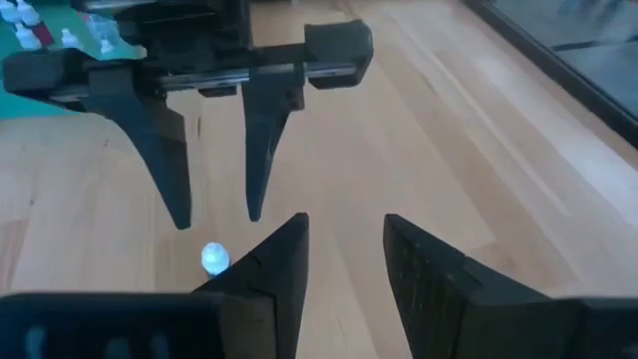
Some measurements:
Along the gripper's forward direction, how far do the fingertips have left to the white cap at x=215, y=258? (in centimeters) 9.1 centimeters
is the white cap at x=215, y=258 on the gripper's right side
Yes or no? no
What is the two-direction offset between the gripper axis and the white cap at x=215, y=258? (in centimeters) left 8.0 centimeters / down 7.3 centimeters
